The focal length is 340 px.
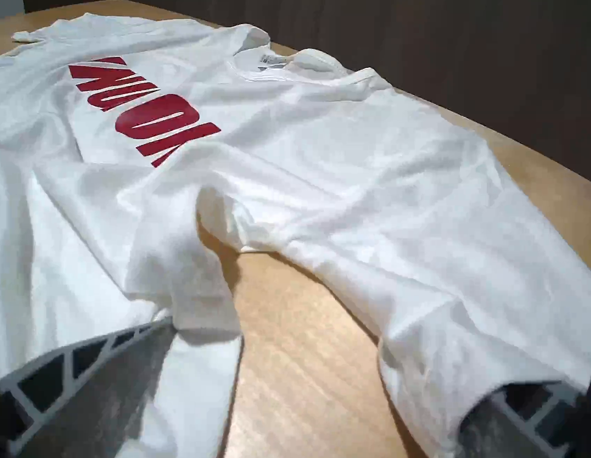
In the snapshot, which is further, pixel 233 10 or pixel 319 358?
pixel 233 10

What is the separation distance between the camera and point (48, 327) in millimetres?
108

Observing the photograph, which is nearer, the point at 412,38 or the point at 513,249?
the point at 513,249

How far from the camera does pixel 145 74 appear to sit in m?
0.297

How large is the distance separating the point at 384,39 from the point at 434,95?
211 mm

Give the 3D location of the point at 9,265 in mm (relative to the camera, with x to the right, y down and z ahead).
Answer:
(-119, 15, 124)

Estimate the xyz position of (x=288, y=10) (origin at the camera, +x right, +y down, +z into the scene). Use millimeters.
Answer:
(-20, -711, 1061)

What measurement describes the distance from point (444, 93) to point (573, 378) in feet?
3.051

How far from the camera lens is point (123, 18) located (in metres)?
0.477

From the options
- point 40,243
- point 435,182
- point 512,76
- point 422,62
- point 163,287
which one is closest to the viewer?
point 163,287

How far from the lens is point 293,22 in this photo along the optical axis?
1.068m

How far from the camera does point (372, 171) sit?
21.6cm

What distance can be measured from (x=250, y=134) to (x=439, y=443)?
202 millimetres

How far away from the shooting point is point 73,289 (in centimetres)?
12.1

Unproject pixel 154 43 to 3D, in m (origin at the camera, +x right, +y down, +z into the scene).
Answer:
(-0.165, -0.220, 0.378)

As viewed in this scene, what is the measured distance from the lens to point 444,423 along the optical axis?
0.254 feet

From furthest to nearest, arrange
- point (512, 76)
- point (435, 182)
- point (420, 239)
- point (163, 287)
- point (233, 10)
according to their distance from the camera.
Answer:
point (233, 10)
point (512, 76)
point (435, 182)
point (420, 239)
point (163, 287)

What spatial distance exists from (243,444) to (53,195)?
0.147 m

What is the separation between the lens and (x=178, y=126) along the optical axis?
229mm

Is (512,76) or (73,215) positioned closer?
(73,215)

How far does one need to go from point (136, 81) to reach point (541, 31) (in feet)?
2.796

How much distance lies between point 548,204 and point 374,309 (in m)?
0.190

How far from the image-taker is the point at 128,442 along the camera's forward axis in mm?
82
